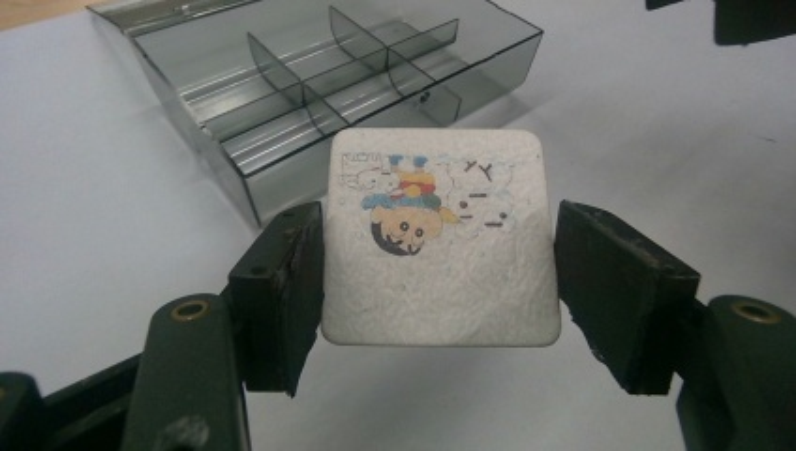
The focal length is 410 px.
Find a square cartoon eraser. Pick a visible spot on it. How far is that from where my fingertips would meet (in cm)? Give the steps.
Where the fingertips would meet: at (434, 232), depth ≈ 11.2 cm
Square cartoon eraser: at (440, 269), depth ≈ 8.9 cm
Ahead = object depth − fingertip depth = 8.9 − 11.2 = -2.3 cm
Right of the fingertips ≈ -0.1 cm
Down from the fingertips ≈ 0.8 cm
Straight-line distance = √(ahead² + right² + down²) = √((-2.3)² + (-0.1)² + 0.8²) = 2.4 cm
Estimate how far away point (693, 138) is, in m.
0.249
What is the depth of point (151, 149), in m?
0.215
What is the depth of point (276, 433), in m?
0.141
